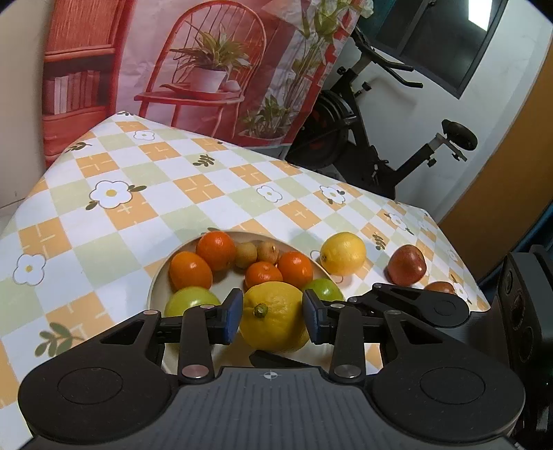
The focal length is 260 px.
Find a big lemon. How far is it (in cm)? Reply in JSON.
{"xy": [275, 317], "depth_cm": 14.4}
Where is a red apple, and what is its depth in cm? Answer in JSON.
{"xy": [406, 265], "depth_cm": 33.8}
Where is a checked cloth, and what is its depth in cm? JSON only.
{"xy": [138, 208], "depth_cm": 27.3}
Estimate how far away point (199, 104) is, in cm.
77.8
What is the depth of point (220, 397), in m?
0.05
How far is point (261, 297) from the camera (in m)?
0.15
